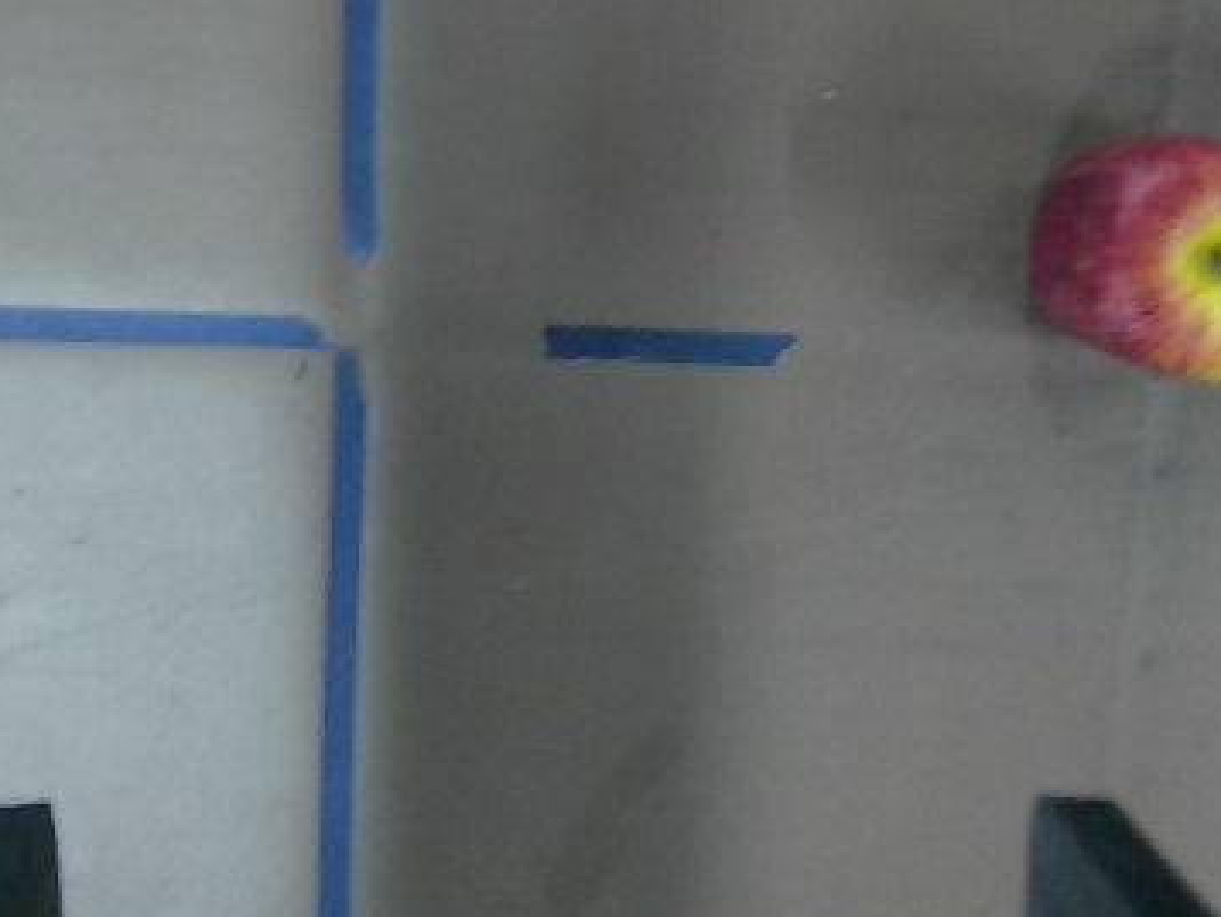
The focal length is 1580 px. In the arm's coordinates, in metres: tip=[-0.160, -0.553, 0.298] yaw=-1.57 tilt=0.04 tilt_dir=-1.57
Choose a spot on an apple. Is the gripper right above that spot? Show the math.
Apple: pixel (1178, 251)
Going straight down, the gripper lands at: (431, 337)
Offset right in the picture ≈ 0.190 m
Offset up in the picture ≈ 0.028 m
Picture right, in the arm's axes = (cos(yaw), sin(yaw)) = (cos(-1.57), sin(-1.57)) = (0.001, -1.000)
Picture up, in the arm's axes = (-sin(yaw), cos(yaw)) = (1.000, 0.001)
Move = offset right × picture right + offset up × picture up = 0.190 × (0.001, -1.000) + 0.028 × (1.000, 0.001) = (0.028, -0.190) m
New position = tip + move = (-0.160, -0.553) + (0.028, -0.190) = (-0.132, -0.743) m
Distance to move = √(0.028² + (-0.190)²) = 0.192 m
Lined up (within 0.02 m)? 0.192 ≥ 0.02, so no
